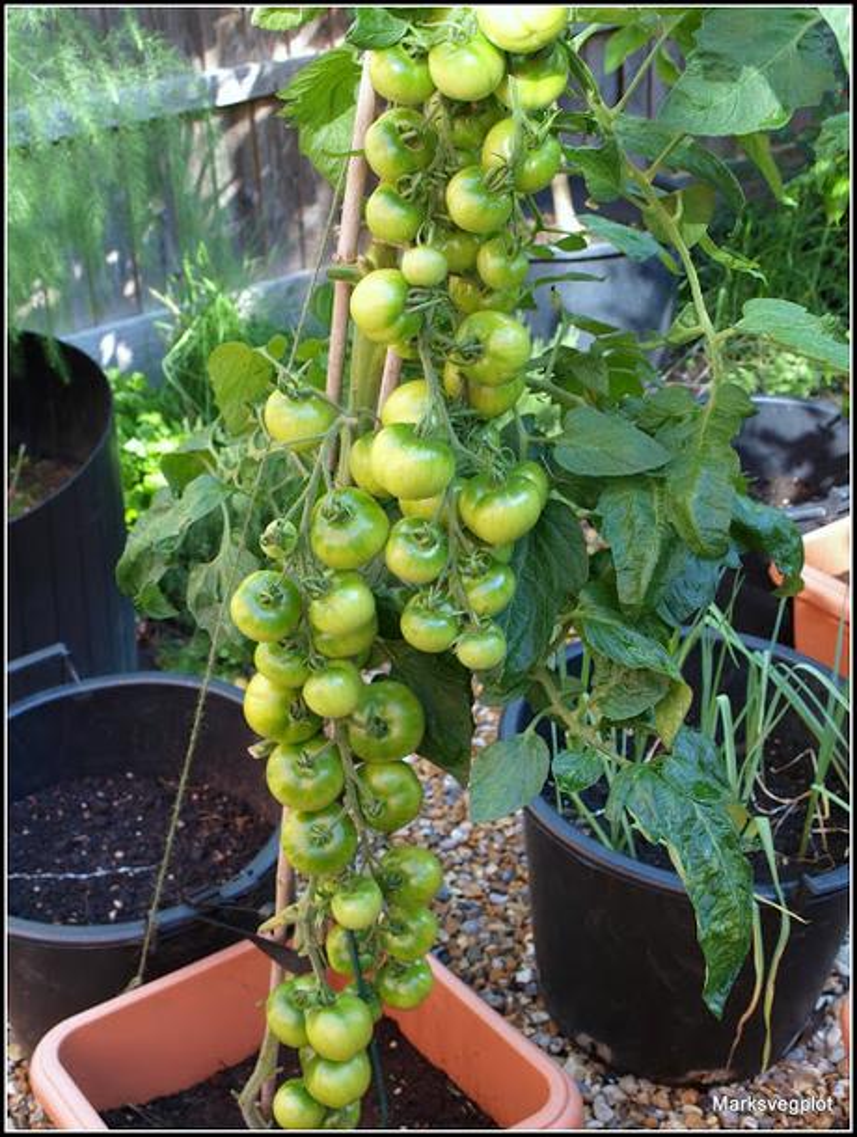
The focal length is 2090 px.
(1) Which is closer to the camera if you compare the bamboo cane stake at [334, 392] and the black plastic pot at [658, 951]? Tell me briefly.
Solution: The nearer one is the bamboo cane stake.
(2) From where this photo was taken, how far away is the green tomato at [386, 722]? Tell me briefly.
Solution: Somewhere near 1.23 meters.
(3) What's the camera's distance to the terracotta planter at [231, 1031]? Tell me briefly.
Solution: 1.64 meters or so.
